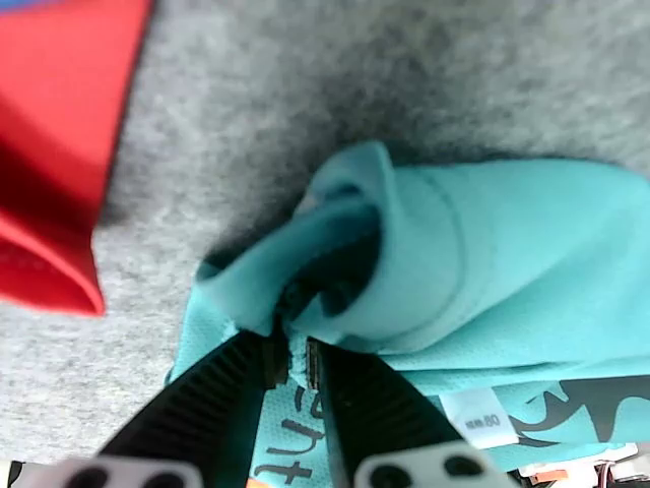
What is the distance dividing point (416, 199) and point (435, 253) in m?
0.01

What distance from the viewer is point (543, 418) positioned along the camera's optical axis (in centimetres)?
14.7

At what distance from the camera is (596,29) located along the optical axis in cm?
6.2

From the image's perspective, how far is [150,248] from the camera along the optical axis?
3.71 inches

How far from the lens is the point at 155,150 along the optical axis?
0.239 ft

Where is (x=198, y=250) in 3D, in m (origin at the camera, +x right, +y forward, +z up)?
(-0.024, 0.096, -0.002)

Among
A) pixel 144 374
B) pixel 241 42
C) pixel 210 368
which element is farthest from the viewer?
pixel 144 374

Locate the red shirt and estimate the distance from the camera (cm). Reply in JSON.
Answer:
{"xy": [62, 153], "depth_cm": 6.7}

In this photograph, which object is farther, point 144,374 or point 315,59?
point 144,374

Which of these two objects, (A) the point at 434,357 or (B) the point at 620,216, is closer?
(B) the point at 620,216

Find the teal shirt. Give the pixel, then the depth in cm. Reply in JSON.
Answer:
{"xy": [488, 263], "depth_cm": 8.2}

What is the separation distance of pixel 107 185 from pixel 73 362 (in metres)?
0.08

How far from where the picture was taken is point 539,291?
0.10m

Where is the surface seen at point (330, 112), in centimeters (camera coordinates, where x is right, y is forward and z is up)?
(0.3, 6.9, 1.9)

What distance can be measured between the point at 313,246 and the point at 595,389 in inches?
4.48

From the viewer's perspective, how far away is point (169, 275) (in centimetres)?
10.3

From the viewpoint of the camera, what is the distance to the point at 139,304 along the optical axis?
11.3cm

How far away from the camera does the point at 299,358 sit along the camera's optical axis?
121 millimetres

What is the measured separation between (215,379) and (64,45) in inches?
2.69
